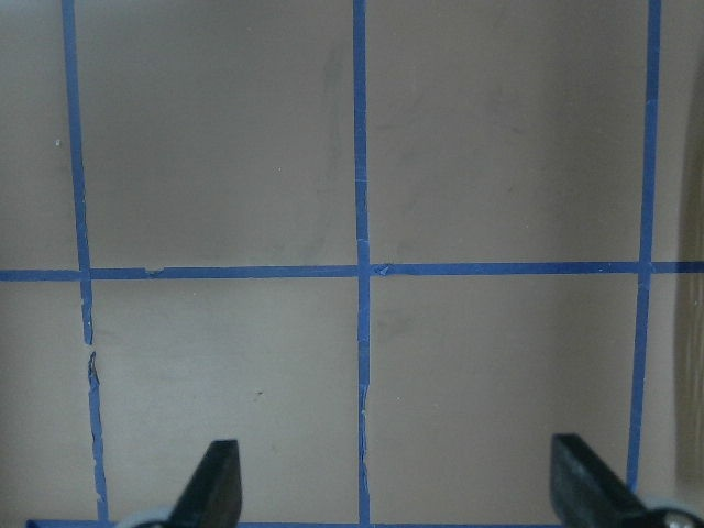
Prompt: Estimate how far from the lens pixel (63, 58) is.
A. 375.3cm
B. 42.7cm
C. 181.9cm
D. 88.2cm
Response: B.

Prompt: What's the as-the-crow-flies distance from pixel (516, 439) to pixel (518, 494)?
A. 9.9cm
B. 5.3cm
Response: B.

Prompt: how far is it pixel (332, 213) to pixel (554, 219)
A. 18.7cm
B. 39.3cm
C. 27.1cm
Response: A.

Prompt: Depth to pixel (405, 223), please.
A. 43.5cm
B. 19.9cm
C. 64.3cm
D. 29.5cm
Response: A.

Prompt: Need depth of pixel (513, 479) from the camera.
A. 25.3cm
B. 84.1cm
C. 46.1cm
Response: C.

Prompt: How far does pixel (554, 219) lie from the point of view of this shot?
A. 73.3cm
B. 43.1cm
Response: B.

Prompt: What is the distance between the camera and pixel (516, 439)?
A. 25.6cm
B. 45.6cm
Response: B.

